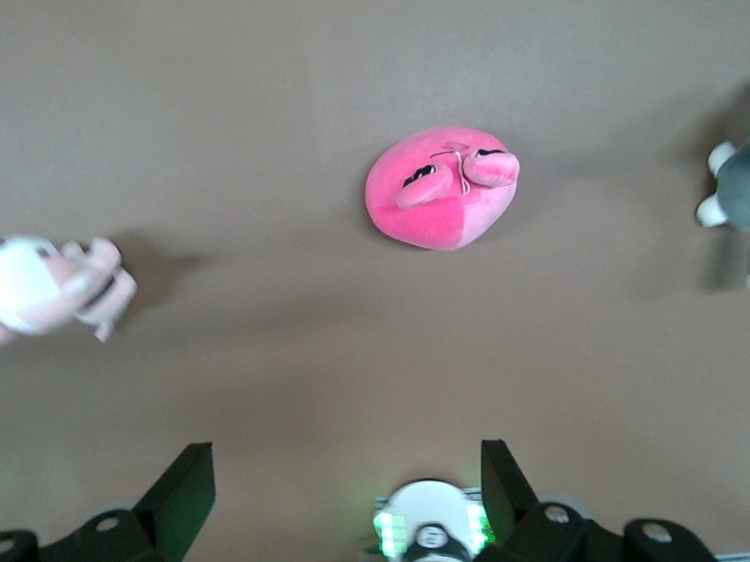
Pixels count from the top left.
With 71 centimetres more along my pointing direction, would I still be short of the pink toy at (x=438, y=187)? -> No
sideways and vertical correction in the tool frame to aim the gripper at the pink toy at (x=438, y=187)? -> 0.076 metres to the right; 0.121 metres up
